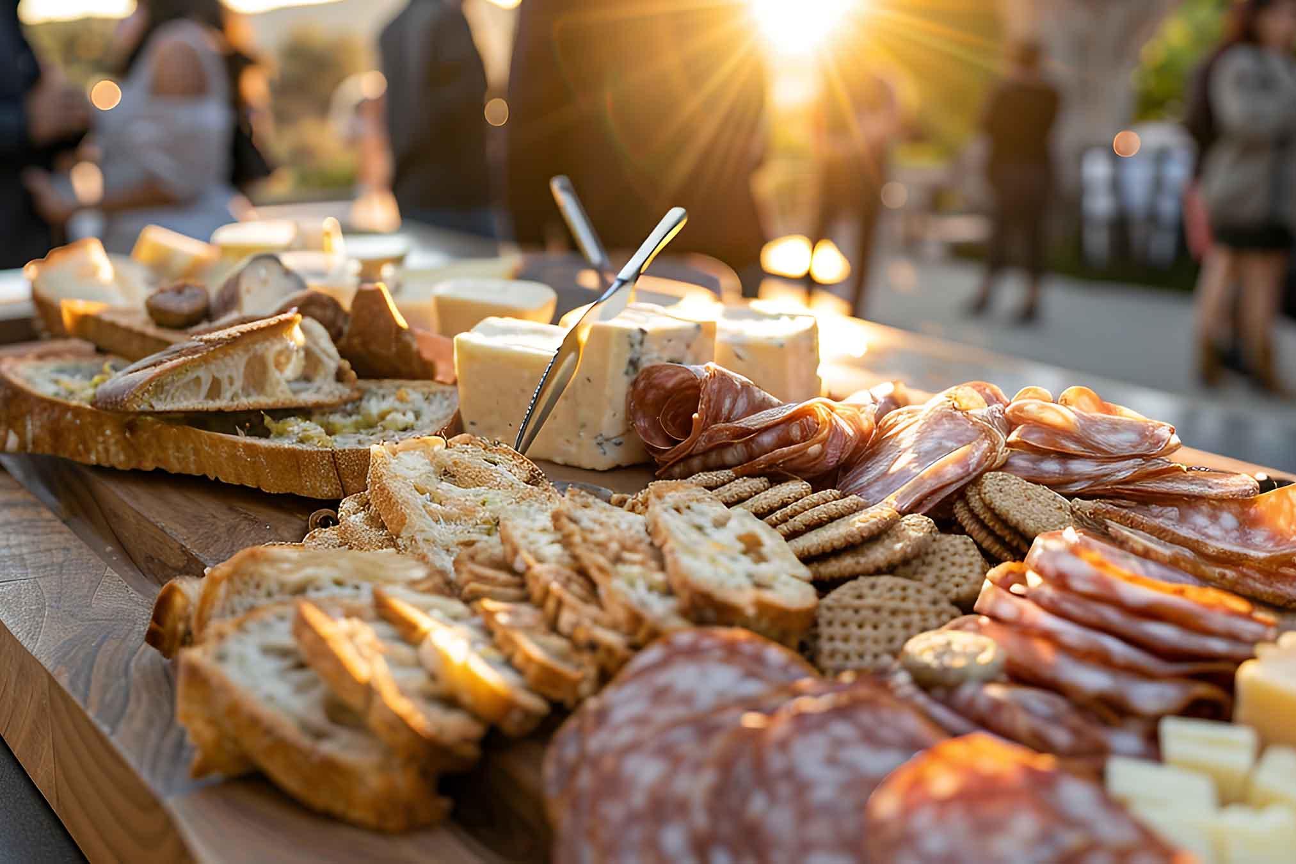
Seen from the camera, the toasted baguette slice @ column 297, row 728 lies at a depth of 0.405 m.
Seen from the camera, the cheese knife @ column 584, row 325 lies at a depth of 0.637 m.
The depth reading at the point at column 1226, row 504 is 0.550 m.
